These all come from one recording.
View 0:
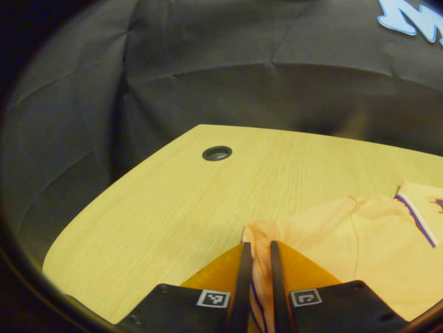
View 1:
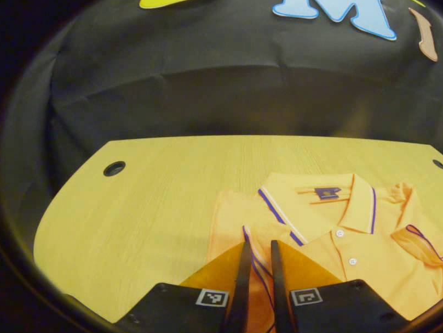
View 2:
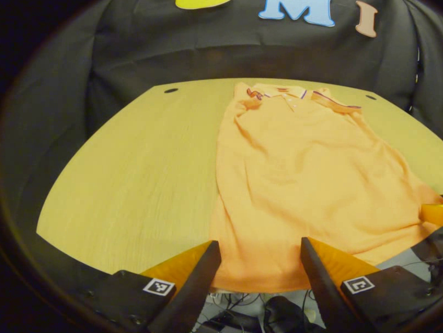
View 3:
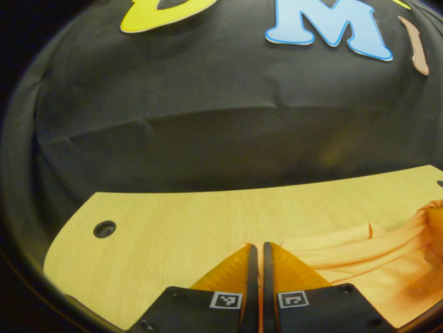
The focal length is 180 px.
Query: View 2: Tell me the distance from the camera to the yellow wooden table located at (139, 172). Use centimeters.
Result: Around 26.2 centimeters.
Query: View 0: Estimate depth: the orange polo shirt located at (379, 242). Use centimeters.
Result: 10.7 centimeters from the camera.
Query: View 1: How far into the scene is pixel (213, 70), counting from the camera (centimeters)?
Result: About 38.0 centimeters from the camera.
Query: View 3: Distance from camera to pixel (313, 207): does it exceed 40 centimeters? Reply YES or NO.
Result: NO
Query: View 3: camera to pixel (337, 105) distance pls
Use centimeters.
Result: 32.7 centimeters, roughly.
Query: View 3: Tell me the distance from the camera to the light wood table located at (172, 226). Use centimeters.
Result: 27.8 centimeters or so.
